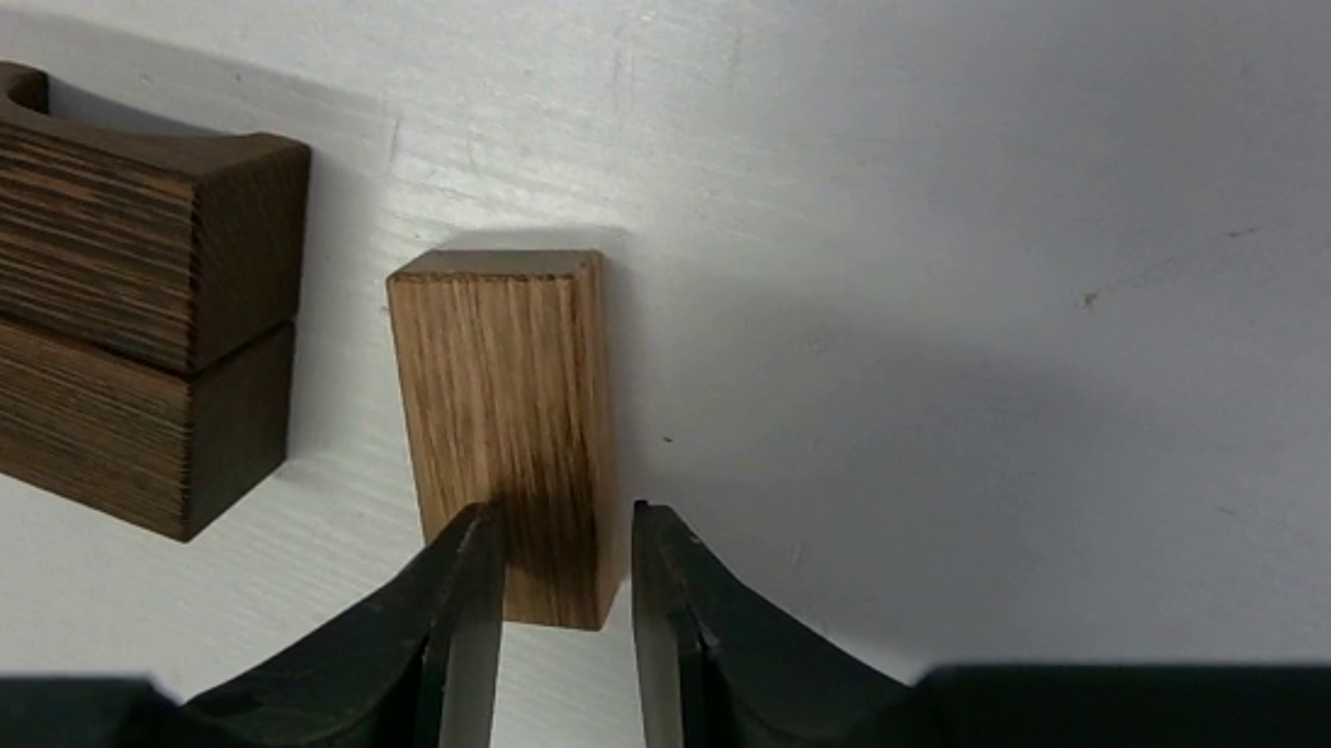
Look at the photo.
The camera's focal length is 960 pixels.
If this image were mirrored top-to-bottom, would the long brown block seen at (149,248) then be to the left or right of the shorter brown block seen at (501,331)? left
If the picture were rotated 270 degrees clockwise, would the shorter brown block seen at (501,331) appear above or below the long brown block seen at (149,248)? above
